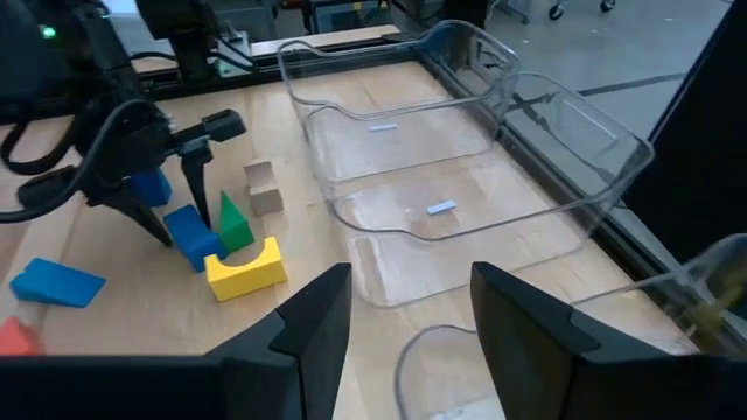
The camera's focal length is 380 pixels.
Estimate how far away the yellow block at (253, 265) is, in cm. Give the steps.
Real span ~ 5.9 cm
Opposite edges: (208, 281), (280, 257)
Span in pixels = sqrt((280 - 208)**2 + (281 - 257)**2) = 76 px
Distance = focal length * real span / span in pixels = 380 * 5.9 / 76 = 29.5 cm
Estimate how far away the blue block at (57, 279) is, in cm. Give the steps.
Real span ~ 3.2 cm
Opposite edges: (53, 303), (60, 265)
Span in pixels = sqrt((60 - 53)**2 + (303 - 265)**2) = 39 px
Distance = focal length * real span / span in pixels = 380 * 3.2 / 39 = 31.2 cm
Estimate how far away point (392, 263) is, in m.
0.35
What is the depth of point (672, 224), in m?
1.29
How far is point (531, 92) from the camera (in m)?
0.41
